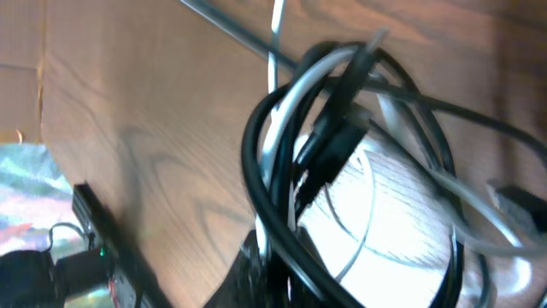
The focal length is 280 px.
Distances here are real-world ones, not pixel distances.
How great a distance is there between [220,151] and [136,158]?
19.3cm

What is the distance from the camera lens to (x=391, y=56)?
17.6cm

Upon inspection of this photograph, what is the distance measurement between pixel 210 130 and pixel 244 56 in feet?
0.280

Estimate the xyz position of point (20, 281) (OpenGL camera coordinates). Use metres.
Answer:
(-0.314, -0.160, -0.344)

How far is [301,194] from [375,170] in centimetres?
11.2

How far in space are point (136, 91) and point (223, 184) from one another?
0.217 meters

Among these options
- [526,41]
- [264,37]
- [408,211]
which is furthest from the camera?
[264,37]

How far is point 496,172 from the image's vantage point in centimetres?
14.7

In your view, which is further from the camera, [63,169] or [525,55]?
[63,169]

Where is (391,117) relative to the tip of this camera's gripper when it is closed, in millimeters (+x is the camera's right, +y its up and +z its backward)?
(78, 57, -82)

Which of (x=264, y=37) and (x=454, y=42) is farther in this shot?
(x=264, y=37)

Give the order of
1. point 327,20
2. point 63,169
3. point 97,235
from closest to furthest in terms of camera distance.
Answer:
point 327,20, point 97,235, point 63,169

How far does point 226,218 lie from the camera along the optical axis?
0.290 m

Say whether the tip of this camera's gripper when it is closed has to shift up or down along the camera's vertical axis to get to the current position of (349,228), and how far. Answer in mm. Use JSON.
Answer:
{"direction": "down", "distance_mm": 21}

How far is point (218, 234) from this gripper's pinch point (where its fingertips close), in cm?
22.1

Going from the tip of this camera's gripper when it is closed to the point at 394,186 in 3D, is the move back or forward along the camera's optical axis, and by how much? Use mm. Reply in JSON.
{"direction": "forward", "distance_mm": 86}

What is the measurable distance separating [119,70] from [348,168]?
15.59 inches

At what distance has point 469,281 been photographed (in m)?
0.158

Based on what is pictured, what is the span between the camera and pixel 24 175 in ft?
2.682

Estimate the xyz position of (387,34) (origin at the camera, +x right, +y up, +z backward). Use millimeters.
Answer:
(75, 76, -177)

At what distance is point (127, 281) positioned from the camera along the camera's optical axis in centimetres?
39.1

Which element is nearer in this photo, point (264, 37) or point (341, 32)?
point (341, 32)

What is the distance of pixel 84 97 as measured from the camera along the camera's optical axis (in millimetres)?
535

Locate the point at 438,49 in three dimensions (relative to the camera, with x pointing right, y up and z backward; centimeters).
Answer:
(9.7, 6.0, -16.0)

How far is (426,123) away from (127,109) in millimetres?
405

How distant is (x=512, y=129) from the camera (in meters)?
0.141

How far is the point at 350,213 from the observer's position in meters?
0.202
